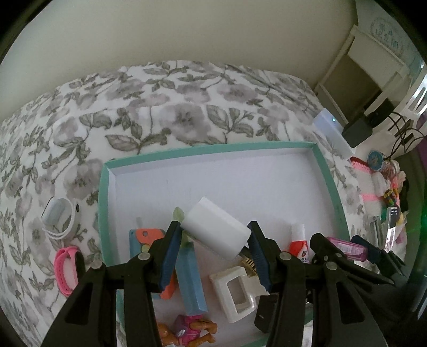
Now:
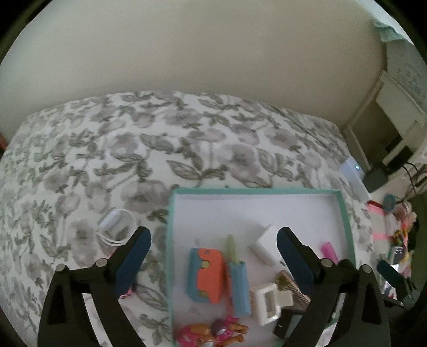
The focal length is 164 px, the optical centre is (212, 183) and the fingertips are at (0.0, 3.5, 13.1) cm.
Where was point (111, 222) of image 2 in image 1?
[52, 214]
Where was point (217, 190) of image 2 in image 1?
[152, 154]
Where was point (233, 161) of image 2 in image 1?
[178, 122]
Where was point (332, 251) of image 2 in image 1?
[315, 217]
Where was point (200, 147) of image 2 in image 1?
[139, 114]
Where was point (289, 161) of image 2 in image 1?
[247, 115]
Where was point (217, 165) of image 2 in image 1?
[159, 129]
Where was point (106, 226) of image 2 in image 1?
[48, 219]
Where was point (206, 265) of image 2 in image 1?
[146, 250]
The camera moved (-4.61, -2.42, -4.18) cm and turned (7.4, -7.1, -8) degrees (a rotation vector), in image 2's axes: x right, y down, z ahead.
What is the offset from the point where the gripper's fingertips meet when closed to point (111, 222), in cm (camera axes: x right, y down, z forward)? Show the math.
Match in image 1: (52, 214)
Lens distortion: too large to triangulate
Depth by eye: about 18.5 cm
Right of the camera: about -13.6 cm
Down from the camera: about 5.2 cm
Offset = (right, down, depth) - fingertips = (-13.6, 5.2, 18.5) - (0.0, 3.5, 13.1) = (-13.6, 1.7, 5.4) cm
Between the fingers? no
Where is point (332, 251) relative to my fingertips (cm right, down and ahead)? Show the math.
Match in image 1: (315, 217)
Lens distortion: too large to triangulate
Depth by eye: about 20.1 cm
Right of the camera: about 19.9 cm
Down from the camera: about 11.2 cm
Offset = (right, down, depth) - fingertips = (19.9, 11.2, 20.1) - (0.0, 3.5, 13.1) = (19.9, 7.7, 7.0) cm
Between the fingers? no
